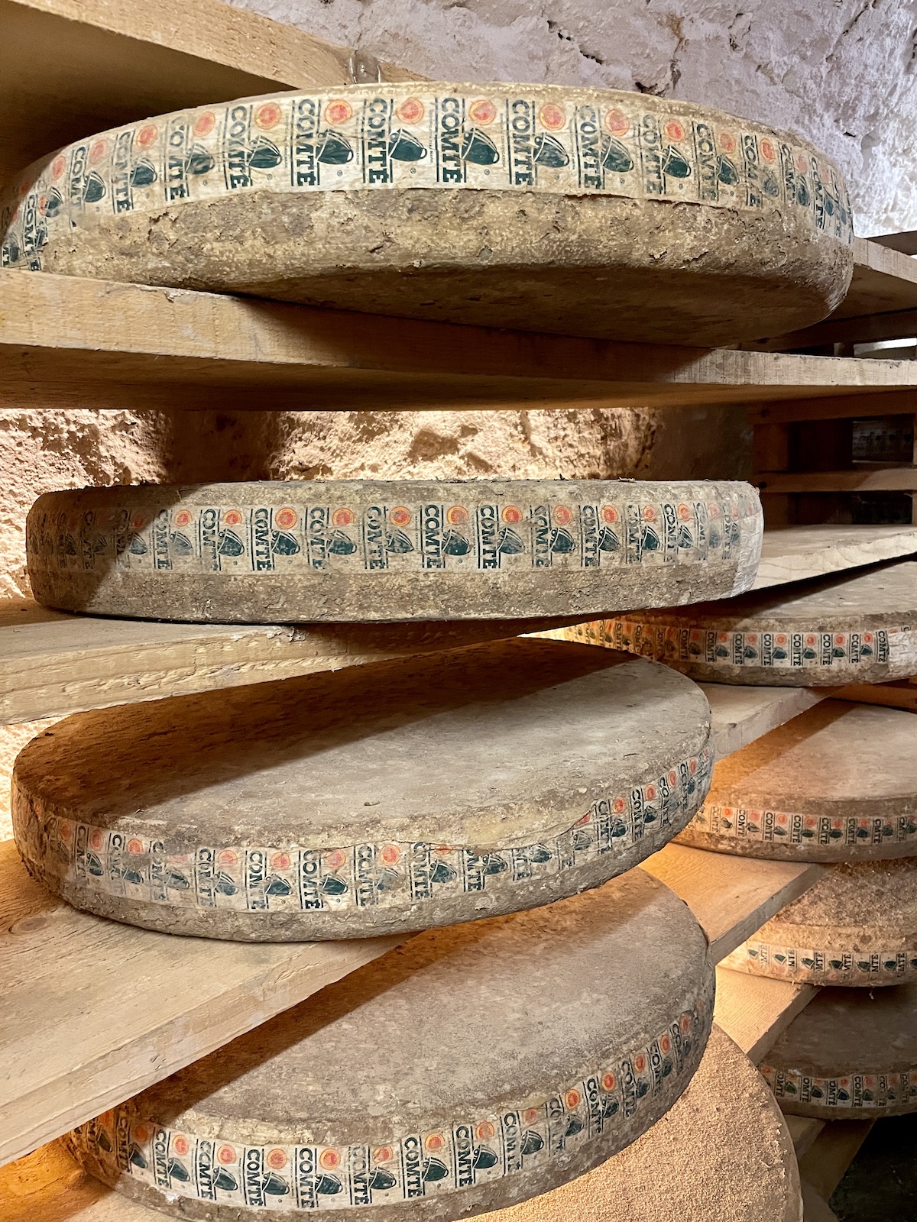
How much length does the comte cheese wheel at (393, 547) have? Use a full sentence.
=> The physical length of the comte cheese wheel at (393, 547) comes to roughly 24.4 inches.
